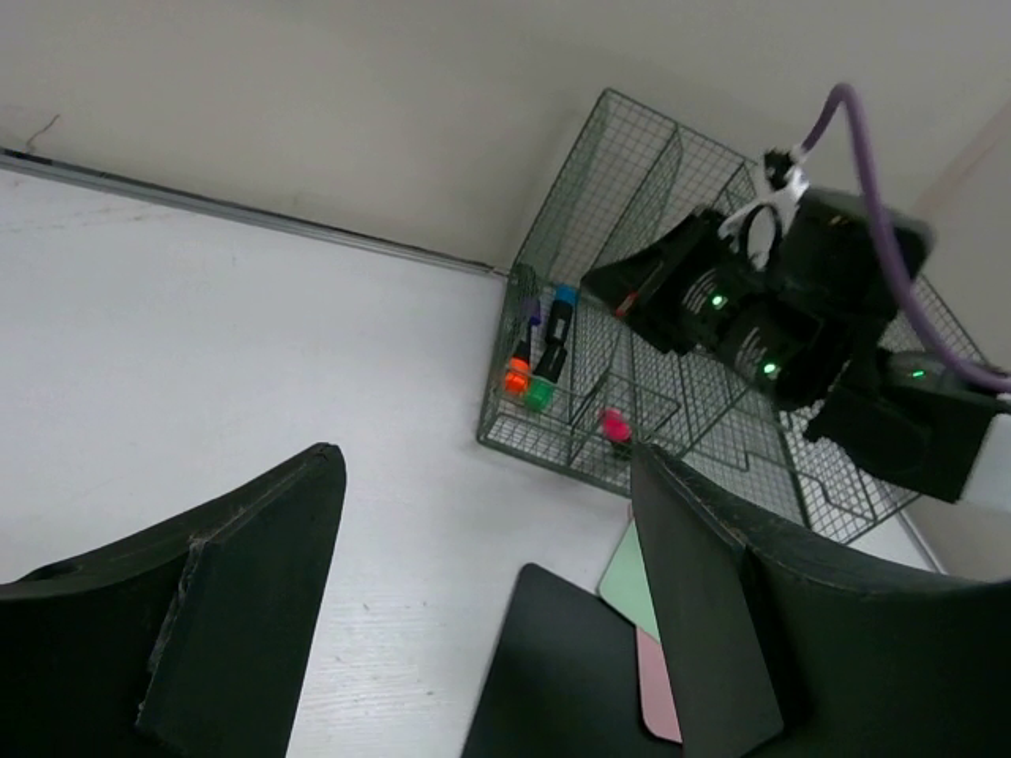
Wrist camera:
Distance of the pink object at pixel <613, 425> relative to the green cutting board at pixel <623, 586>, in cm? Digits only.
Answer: 14.2
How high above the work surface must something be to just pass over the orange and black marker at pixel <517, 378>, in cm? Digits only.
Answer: 2.3
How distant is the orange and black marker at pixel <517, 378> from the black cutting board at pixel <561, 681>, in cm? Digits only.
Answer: 29.0
